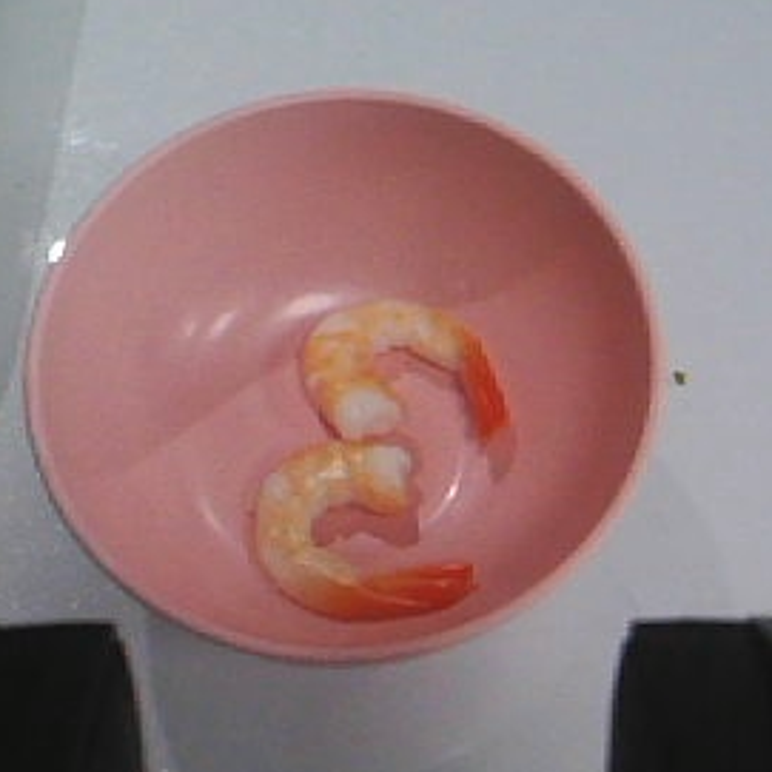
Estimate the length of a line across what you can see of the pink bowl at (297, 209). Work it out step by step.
Actual size ≈ 13.2 cm
Edge pixels: (129, 588), (554, 163)
Size in pixels = sqrt((554 - 129)^2 + (588 - 163)^2) = 601 px
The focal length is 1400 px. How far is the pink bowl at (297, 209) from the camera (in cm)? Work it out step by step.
Distance = focal length * actual size / size in pixels = 1400 * 13.2 / 601 = 30.7 cm
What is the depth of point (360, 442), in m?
0.333
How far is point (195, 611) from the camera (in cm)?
28.4
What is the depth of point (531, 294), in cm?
33.0
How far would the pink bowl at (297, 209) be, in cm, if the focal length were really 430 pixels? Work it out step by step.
Distance = focal length * actual size / size in pixels = 430 * 13.2 / 601 = 9.4 cm
